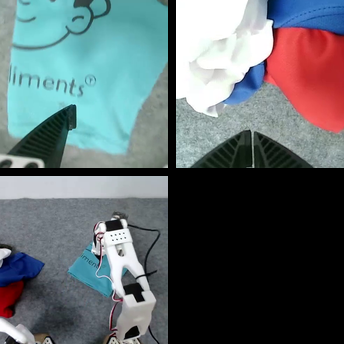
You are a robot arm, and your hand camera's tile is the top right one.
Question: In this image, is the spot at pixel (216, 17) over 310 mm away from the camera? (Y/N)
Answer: N

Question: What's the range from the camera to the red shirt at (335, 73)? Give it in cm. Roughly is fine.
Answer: 16 cm

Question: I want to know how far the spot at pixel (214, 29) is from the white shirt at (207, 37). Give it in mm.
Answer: 7 mm

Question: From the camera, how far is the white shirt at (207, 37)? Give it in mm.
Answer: 136 mm

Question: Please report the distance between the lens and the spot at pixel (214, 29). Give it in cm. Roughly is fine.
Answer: 13 cm

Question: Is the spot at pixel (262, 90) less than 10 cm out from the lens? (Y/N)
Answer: N

